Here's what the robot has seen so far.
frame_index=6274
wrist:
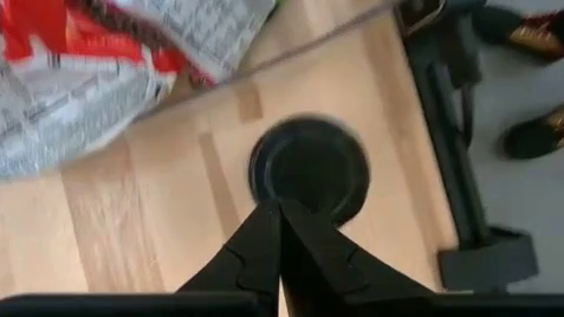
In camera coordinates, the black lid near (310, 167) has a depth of 0.139 meters.
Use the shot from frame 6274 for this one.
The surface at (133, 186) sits 0.234 meters from the camera.
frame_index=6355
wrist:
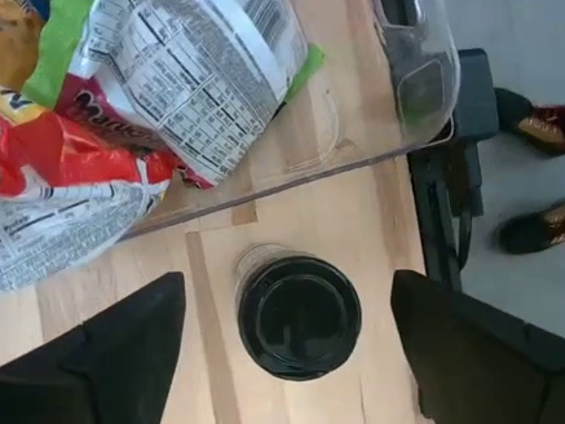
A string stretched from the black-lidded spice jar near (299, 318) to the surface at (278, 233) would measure 0.108 meters.
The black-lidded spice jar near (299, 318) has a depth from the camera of 0.149 meters.
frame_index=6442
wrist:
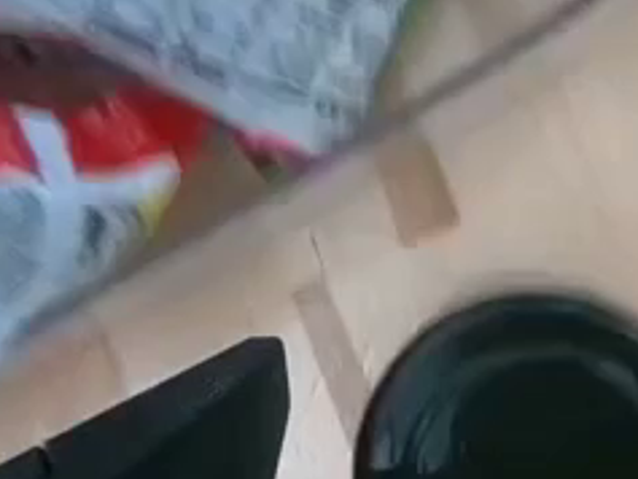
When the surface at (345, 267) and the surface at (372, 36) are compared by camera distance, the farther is the surface at (345, 267).
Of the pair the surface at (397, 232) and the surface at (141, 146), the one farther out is the surface at (397, 232).
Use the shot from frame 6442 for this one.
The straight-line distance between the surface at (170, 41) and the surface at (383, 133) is 0.072 meters.
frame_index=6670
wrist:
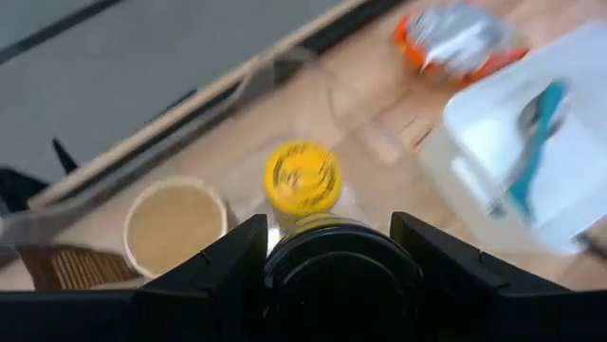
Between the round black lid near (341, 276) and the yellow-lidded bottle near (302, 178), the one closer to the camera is the round black lid.
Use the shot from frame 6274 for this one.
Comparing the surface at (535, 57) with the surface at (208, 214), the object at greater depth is the surface at (535, 57).
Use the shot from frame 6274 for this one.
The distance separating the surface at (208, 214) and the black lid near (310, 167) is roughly 0.118 meters.
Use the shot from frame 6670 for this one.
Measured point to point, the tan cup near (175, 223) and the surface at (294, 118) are 0.190 meters apart.
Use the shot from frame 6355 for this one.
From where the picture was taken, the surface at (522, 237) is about 1.107 meters away.
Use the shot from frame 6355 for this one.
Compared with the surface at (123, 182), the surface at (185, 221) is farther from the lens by 0.099 meters.
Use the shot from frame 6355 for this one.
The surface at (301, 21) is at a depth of 0.258 meters.
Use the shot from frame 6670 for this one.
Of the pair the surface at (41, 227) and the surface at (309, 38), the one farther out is the surface at (309, 38).
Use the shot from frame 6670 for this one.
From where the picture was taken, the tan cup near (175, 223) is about 0.177 meters away.
